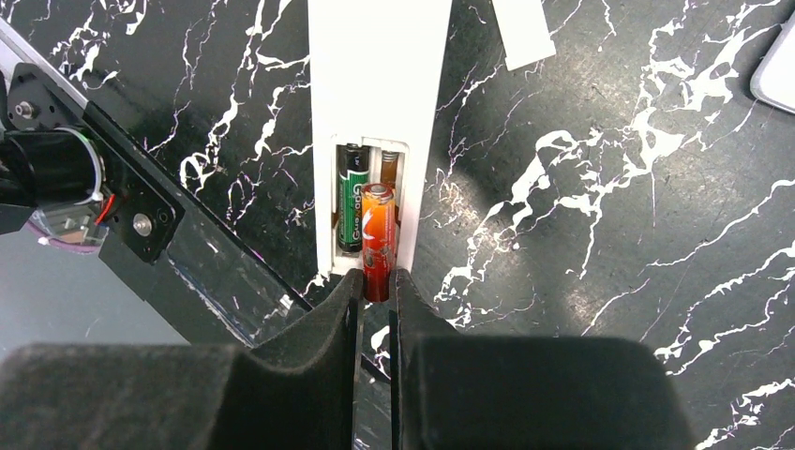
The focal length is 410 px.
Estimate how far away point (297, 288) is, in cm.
32.2
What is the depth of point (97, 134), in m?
0.34
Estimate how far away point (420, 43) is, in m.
0.10
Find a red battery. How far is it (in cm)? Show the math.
Pixel: (379, 244)
Endpoints: (363, 242), (396, 242)
Size in the image = 396 - 363 = 33 px
Real size ≈ 1.1 cm
Depth = focal length · real size / size in the image = 410 · 1.1 / 33 = 13.7 cm
